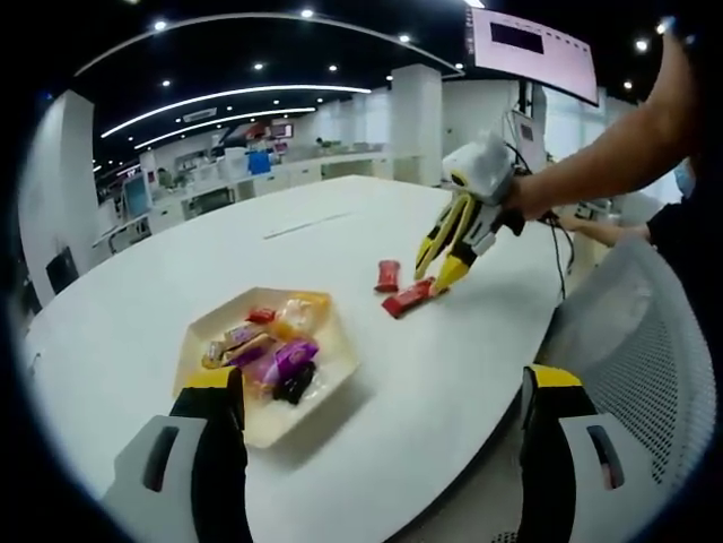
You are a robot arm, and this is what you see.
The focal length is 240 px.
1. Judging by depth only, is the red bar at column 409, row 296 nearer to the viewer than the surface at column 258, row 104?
yes
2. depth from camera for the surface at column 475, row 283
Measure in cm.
It's about 36.1 cm away.
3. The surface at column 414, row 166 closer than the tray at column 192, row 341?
no
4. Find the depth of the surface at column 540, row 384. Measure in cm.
Roughly 7.4 cm.
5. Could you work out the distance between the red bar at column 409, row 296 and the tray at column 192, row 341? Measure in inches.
Around 11.4 in.
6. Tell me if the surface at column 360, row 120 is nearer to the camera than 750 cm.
yes
